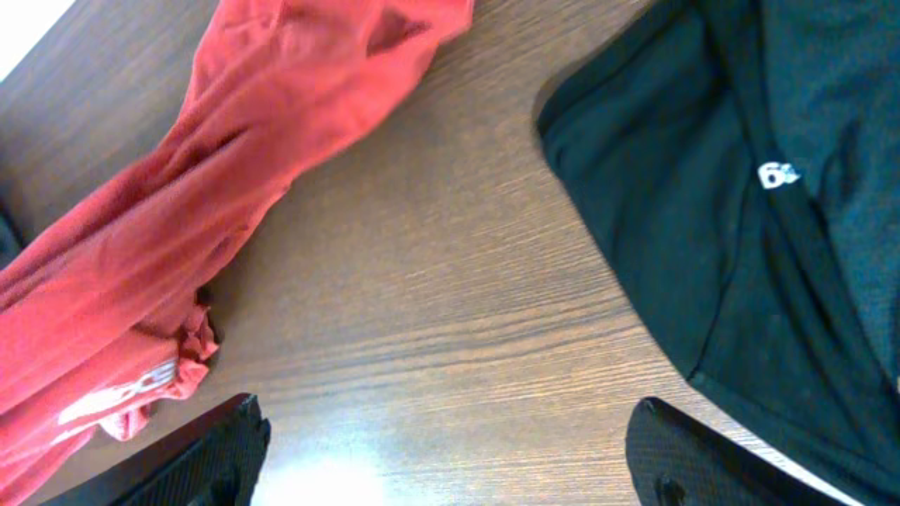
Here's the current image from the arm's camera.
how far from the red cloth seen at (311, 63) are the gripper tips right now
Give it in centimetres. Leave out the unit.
23.0
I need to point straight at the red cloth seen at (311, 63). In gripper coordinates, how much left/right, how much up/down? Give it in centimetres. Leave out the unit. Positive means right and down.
(-7.8, -6.1)
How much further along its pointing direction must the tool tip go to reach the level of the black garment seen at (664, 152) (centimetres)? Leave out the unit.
15.7
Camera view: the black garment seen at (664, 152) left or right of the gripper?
right
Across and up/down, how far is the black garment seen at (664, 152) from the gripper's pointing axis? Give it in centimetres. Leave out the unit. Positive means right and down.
(10.8, -2.2)
